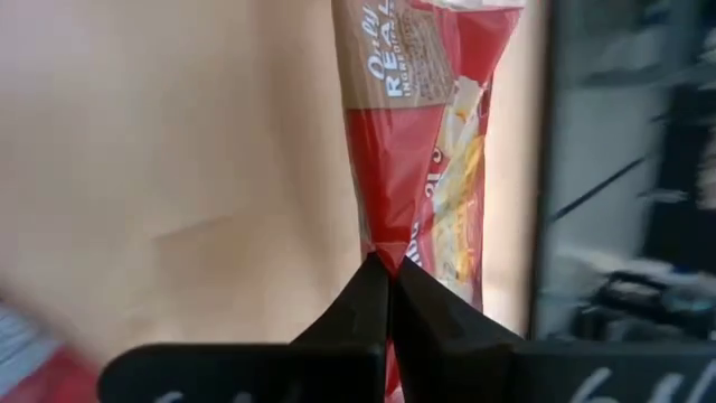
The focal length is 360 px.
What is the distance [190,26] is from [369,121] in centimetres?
9.9

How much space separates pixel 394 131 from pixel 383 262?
0.112 ft

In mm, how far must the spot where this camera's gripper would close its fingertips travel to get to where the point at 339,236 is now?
102

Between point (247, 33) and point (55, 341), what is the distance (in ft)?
0.463

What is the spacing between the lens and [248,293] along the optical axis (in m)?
0.177

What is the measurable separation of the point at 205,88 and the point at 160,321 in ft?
0.328

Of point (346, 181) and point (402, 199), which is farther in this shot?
point (346, 181)

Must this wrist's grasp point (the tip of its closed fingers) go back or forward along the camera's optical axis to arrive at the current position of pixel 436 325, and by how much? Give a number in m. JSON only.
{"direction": "back", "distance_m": 0.045}

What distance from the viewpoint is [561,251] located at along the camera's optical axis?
0.406 metres

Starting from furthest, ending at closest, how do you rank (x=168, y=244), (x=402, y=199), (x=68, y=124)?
(x=168, y=244)
(x=68, y=124)
(x=402, y=199)

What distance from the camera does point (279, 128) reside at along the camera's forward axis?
17.5 centimetres

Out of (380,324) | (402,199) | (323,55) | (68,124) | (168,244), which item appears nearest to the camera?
(380,324)

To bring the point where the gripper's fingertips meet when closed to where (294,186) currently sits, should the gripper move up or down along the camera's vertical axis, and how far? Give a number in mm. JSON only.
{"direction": "up", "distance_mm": 27}

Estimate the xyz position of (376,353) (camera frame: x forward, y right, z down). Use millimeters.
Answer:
(37, 2, 15)

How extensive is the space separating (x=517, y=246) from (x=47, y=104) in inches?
14.43

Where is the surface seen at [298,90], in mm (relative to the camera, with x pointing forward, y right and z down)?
(178, -29, -55)

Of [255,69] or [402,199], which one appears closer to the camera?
[402,199]

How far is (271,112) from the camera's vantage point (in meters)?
0.171

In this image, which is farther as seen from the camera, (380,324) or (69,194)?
(69,194)

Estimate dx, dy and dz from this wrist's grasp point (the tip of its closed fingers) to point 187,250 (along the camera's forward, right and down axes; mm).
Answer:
(46, -83, 2)

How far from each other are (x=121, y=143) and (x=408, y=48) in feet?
0.360

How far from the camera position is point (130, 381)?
0.117 ft

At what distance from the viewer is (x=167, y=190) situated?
146 millimetres

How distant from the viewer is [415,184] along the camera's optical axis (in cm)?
9.8

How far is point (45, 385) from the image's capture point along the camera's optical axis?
129mm

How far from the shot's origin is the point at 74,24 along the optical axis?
120mm

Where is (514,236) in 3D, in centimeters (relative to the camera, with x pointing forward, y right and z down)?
(35.2, 15.4, 3.3)
